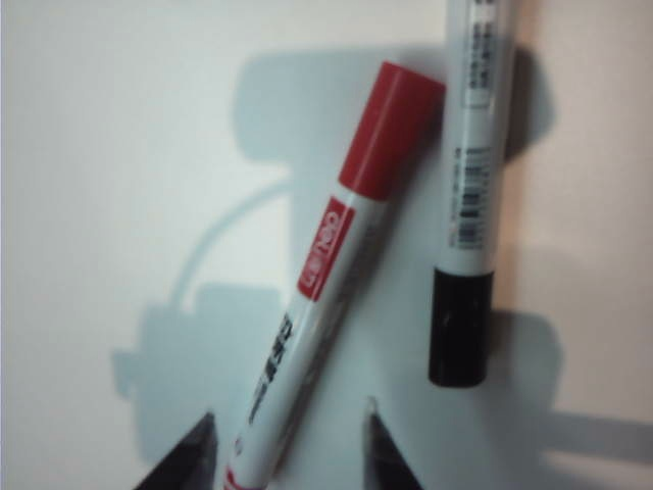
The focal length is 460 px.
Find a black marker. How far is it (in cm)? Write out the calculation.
Pixel: (464, 204)
Edges: (441, 191), (497, 195)
Size in the image = √((497 - 441)² + (195 - 191)²) = 56 px
Actual size ≈ 1.3 cm
Depth = focal length × actual size / size in the image = 460 × 1.3 / 56 = 10.7 cm
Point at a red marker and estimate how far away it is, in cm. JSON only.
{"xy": [337, 256], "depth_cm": 12.1}
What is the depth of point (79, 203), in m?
0.160
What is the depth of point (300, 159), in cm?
13.3
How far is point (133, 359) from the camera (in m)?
0.172
